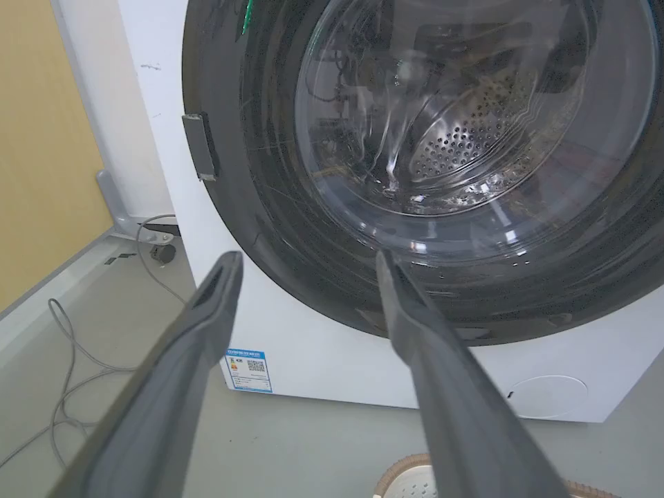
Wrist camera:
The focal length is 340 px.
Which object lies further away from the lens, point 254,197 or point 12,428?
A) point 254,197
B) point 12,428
B

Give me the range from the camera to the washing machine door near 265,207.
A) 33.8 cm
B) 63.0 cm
A

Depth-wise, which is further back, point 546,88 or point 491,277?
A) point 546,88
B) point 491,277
B

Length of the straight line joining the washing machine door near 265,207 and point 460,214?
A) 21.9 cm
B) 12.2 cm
A

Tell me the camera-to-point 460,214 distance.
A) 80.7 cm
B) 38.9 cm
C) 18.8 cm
B

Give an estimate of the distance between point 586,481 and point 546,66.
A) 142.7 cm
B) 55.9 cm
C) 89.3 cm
B

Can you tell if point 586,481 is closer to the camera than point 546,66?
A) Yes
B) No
B

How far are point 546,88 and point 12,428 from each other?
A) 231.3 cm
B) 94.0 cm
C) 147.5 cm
B

